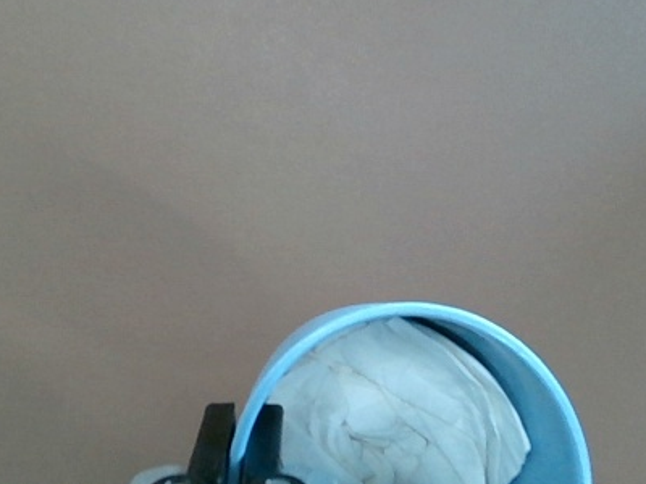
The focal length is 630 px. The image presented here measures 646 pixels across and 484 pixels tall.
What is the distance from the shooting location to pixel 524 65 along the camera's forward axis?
0.309 m

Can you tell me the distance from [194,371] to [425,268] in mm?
126

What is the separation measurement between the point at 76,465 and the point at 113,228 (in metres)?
0.123

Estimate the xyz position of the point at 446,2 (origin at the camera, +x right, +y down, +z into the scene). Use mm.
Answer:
(61, -119, 307)

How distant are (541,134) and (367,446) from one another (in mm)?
203

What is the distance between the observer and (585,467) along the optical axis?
5.99 inches

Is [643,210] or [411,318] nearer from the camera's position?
[411,318]

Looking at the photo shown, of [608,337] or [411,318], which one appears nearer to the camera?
[411,318]

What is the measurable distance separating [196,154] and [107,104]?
0.053 m

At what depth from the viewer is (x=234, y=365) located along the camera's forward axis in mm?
315

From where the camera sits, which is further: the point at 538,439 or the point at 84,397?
the point at 84,397

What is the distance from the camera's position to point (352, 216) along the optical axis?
0.312 meters

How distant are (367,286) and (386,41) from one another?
12.2 cm

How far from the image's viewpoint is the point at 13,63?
0.306 meters

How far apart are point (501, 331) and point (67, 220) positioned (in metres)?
0.235

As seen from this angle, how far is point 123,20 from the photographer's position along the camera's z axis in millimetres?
306

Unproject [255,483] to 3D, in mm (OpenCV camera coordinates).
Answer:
(-13, 46, 122)

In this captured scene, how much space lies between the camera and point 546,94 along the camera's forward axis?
310mm

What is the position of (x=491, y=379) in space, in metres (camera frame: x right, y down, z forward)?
(0.043, 0.036, 0.168)

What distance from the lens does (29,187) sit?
1.015 ft

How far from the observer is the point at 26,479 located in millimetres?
317
